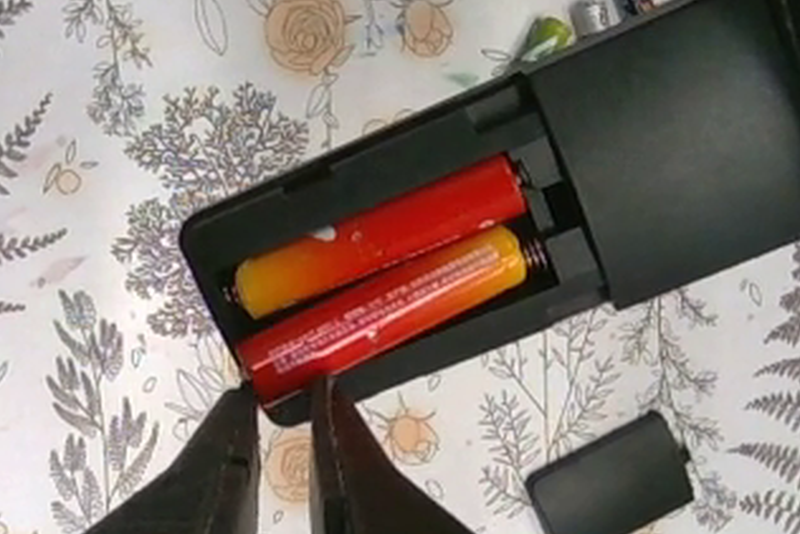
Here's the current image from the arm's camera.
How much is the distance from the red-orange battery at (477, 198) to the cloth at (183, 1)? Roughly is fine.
~0.20 m
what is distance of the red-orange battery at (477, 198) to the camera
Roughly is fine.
~0.14 m
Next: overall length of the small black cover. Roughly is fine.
~0.06 m
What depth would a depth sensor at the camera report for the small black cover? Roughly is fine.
~0.36 m
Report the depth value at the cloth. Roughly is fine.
~0.31 m
